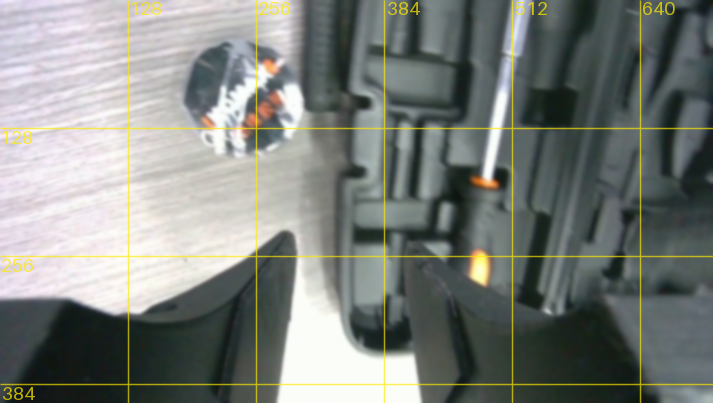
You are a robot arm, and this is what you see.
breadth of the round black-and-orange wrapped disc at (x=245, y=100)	52mm.
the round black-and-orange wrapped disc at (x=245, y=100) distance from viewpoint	166mm.
